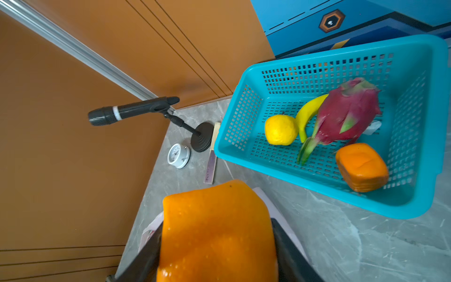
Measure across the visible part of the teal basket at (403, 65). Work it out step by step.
Physical size ≈ 26.1 cm
Edges: (317, 191), (365, 44)
Size in the image = √((365 − 317)² + (191 − 44)²) = 155 px
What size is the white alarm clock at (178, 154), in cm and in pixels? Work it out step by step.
Physical size ≈ 7.7 cm
Edges: (174, 166), (182, 146)
Size in the image = √((182 − 174)² + (166 − 146)²) = 22 px
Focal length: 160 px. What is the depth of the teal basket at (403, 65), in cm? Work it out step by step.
Depth = focal length × physical size / size in the image = 160 × 26.1 / 155 = 26.9 cm
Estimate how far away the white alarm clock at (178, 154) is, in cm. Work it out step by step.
Depth = focal length × physical size / size in the image = 160 × 7.7 / 22 = 56.0 cm
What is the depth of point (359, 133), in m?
0.280
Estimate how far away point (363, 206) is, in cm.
20.4
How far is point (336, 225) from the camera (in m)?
0.291
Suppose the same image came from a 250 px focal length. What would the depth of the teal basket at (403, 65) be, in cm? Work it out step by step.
Depth = focal length × physical size / size in the image = 250 × 26.1 / 155 = 42.1 cm
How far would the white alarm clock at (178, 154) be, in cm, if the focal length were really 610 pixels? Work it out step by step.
Depth = focal length × physical size / size in the image = 610 × 7.7 / 22 = 213.5 cm
